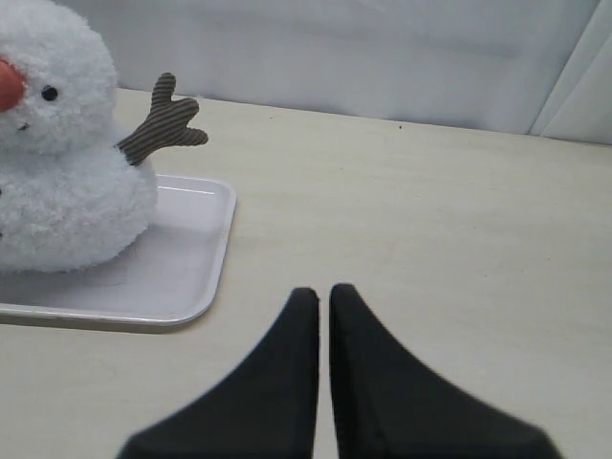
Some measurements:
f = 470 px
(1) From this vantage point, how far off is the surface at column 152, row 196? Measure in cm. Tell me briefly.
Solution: Depth: 37.0 cm.
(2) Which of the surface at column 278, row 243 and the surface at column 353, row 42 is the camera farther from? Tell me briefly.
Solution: The surface at column 353, row 42.
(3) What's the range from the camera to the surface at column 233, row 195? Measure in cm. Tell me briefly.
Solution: Depth: 47.9 cm.
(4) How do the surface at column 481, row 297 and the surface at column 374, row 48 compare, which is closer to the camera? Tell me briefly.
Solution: The surface at column 481, row 297 is nearer the lens.
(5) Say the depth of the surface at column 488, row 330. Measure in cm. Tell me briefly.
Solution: Around 38.5 cm.
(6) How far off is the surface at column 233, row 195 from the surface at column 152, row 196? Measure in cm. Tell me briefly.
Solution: I get 11.8 cm.
